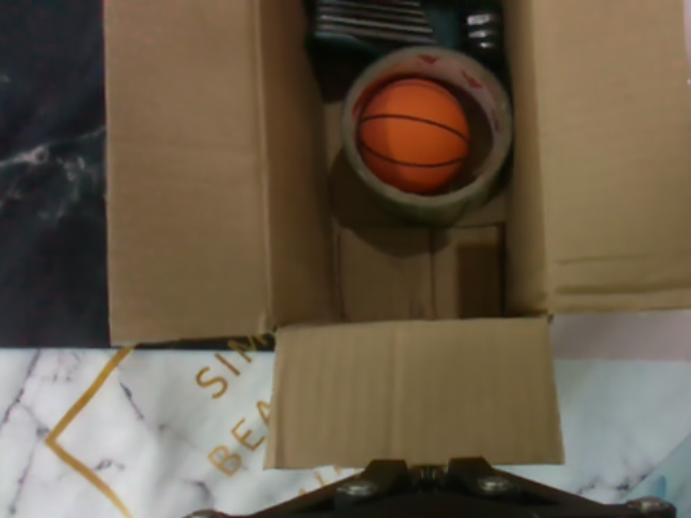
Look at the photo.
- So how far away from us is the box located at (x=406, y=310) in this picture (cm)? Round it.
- 40 centimetres.
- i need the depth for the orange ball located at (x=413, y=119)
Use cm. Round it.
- 36 centimetres.
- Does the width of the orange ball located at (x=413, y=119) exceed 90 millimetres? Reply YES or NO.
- NO.
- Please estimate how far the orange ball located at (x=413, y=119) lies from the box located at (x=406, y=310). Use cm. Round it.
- 11 centimetres.
